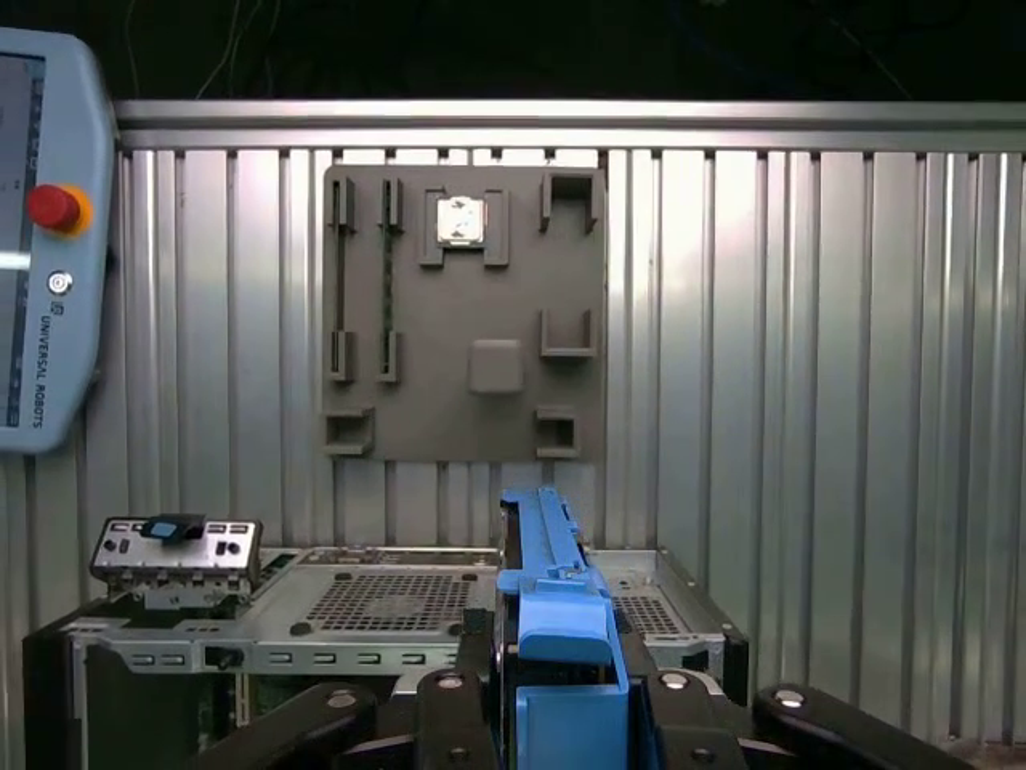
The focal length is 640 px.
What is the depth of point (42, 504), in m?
0.483
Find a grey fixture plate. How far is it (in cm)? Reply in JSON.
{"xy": [465, 305], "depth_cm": 46.7}
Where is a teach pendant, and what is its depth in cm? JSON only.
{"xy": [42, 243], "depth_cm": 43.9}
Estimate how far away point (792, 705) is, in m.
0.103
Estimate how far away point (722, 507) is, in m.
0.481
